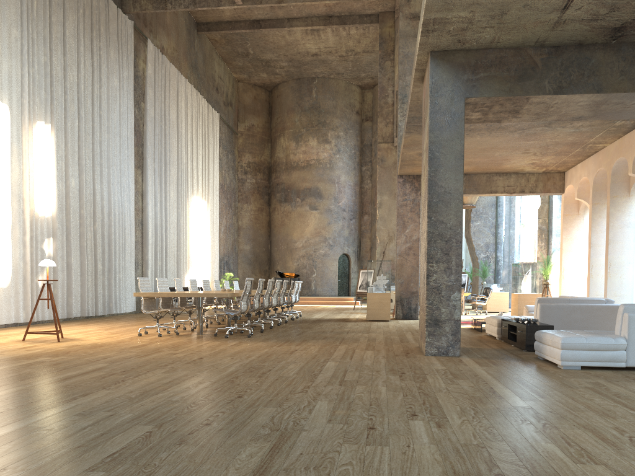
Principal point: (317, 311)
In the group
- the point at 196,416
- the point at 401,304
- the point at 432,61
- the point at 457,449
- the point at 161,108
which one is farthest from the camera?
the point at 161,108

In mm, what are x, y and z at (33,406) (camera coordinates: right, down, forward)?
(-2066, 692, 3960)

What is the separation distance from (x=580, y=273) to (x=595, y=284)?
6.53 feet

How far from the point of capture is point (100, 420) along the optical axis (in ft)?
11.7

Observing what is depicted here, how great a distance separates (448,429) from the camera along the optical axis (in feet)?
11.2

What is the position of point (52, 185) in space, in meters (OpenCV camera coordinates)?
(-6.02, -2.88, 12.37)

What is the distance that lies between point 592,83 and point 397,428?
556 cm

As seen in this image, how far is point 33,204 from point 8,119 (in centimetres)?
172

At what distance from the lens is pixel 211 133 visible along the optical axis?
23729 millimetres

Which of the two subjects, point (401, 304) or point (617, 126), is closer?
point (617, 126)

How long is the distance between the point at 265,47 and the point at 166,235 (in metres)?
11.1

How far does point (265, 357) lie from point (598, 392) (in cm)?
373

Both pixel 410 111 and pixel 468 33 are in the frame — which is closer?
pixel 468 33

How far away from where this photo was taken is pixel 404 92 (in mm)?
14385

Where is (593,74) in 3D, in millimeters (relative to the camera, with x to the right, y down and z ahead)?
(3359, -2890, 6642)

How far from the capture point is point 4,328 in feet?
36.0

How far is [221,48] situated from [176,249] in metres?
10.8

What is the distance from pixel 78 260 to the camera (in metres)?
13.4

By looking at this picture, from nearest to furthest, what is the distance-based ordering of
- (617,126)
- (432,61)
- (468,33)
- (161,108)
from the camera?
1. (468,33)
2. (432,61)
3. (617,126)
4. (161,108)

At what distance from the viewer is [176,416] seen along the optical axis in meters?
3.69

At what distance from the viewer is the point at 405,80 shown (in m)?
14.4

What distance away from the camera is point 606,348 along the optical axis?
19.2 ft
